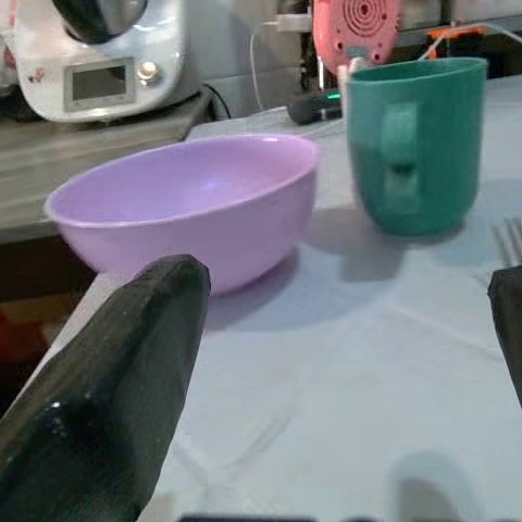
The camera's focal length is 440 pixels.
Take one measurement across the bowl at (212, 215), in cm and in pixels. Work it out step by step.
Real size ≈ 11.9 cm
Edges: (59, 228), (312, 207)
Size in pixels = √((312 - 59)² + (228 - 207)²) = 254 px
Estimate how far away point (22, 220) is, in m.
0.399
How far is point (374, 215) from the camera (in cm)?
27.3
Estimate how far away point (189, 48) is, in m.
0.788
